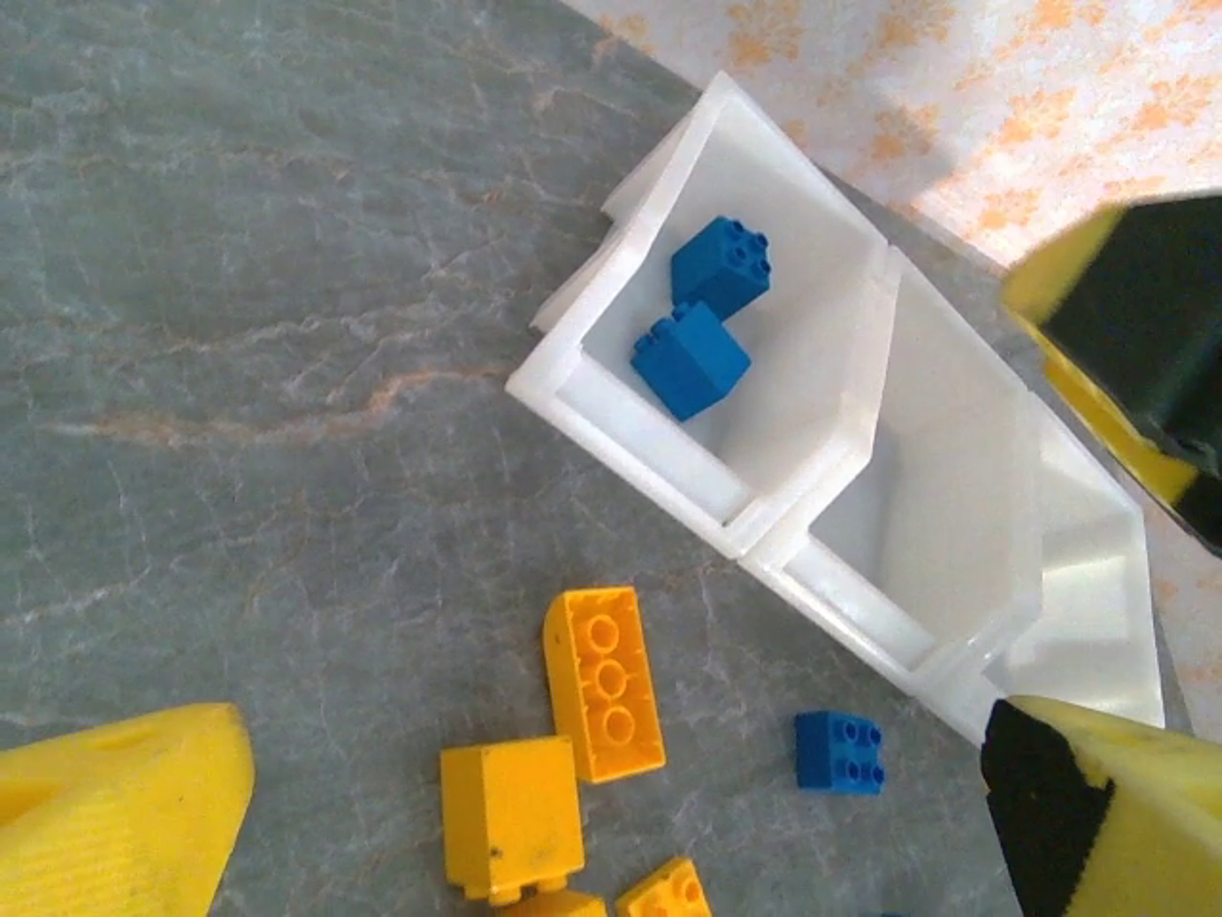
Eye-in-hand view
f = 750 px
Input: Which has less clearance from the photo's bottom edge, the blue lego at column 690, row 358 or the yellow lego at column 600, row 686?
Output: the yellow lego
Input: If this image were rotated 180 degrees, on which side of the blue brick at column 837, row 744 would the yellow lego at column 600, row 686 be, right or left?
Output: right
